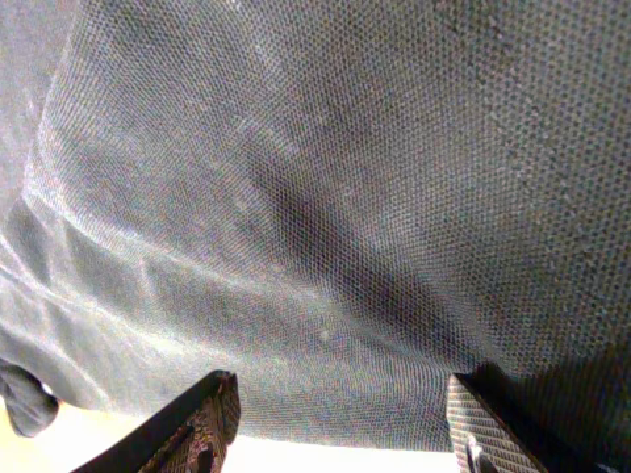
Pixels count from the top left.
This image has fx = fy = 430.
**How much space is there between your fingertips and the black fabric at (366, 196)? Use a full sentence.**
Distance from the claw tips to the black fabric at (366, 196) is estimated at 44 mm.

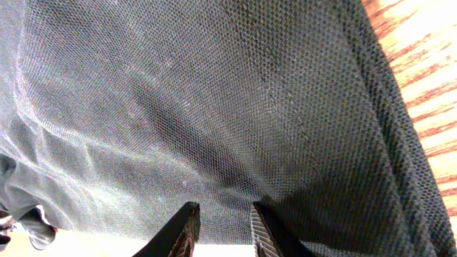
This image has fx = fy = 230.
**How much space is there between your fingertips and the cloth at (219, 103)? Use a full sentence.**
Distance from the claw tips to the cloth at (219, 103) is estimated at 48 mm.

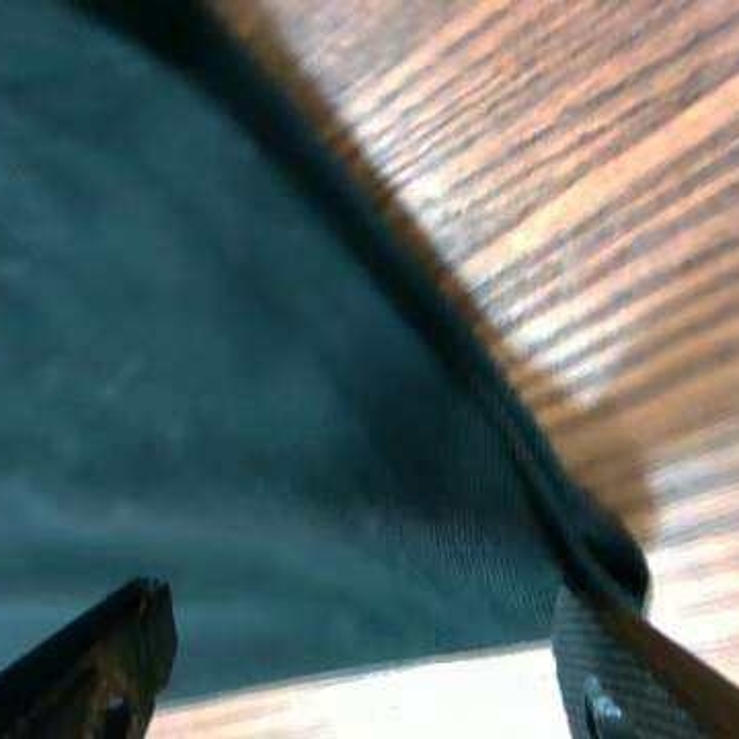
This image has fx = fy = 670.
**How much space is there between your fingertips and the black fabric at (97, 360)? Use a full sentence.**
Distance from the claw tips to the black fabric at (97, 360) is estimated at 65 mm.

